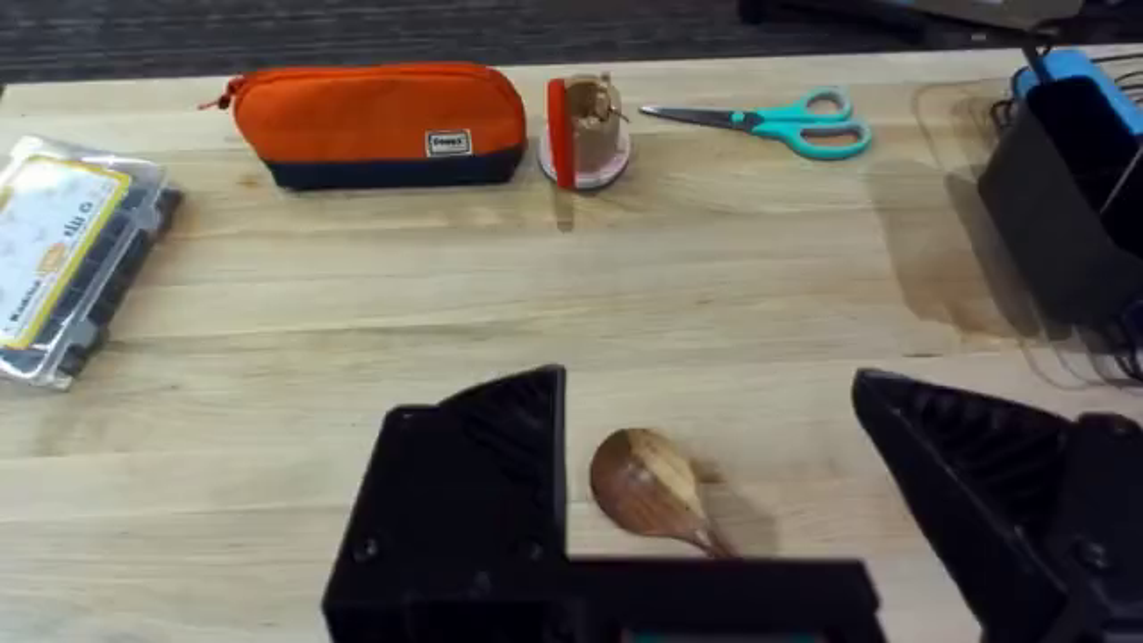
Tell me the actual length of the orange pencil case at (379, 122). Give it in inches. Looks like 9.1 in.
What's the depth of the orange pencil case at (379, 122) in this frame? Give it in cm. About 51.7 cm from the camera.
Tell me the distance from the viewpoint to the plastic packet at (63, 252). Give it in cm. Around 50.2 cm.
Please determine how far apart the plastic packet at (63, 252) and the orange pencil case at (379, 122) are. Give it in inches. Roughly 10.3 in.
